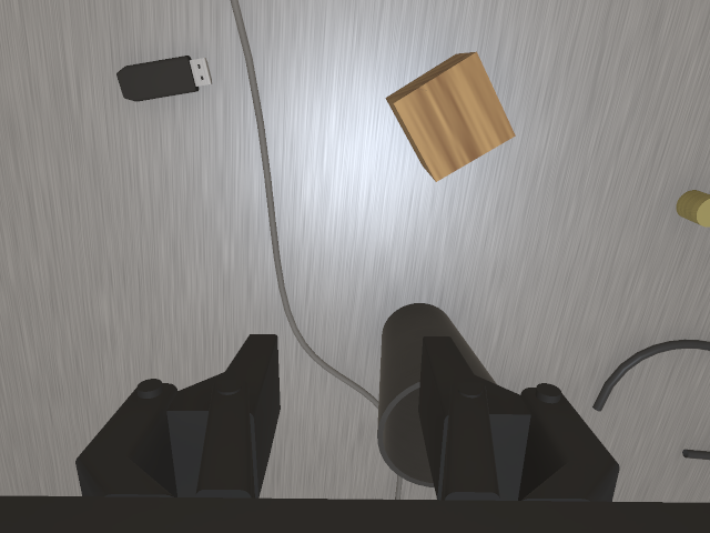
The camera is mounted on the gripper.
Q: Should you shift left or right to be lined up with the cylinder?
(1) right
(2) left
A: 1
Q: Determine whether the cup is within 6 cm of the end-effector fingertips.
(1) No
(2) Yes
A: 1
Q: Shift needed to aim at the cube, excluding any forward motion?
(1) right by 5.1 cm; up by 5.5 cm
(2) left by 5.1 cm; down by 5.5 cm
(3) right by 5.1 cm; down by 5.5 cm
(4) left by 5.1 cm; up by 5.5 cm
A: 1
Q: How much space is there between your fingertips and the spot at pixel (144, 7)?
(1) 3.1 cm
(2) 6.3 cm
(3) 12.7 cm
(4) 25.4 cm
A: 4
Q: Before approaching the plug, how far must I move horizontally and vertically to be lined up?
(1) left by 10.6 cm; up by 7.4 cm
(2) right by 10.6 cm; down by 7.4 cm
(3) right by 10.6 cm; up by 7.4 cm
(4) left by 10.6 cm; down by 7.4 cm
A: 1
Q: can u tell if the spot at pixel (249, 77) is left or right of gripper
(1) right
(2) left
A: 2
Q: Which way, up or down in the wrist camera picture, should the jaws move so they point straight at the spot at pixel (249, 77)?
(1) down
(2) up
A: 2
